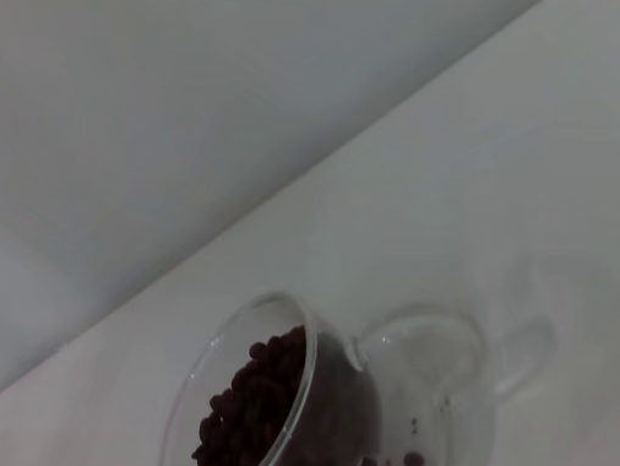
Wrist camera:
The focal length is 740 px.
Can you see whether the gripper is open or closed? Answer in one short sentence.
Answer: No, the gripper's fingers aren't visible in this photo.
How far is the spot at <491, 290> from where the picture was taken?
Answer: Approximately 10.5 inches.
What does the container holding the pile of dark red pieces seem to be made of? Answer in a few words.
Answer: Clear glass or clear plastic
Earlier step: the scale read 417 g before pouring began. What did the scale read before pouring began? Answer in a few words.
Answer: 417 g
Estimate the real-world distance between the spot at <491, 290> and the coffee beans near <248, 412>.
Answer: Approximately 3.9 inches.
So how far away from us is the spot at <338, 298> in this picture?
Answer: Approximately 13.0 inches.
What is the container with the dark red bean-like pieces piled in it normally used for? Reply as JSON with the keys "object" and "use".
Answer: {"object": "cup", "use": "holding drinks or small amounts of food"}
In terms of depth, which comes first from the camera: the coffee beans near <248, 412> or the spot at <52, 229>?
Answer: The coffee beans near <248, 412>.
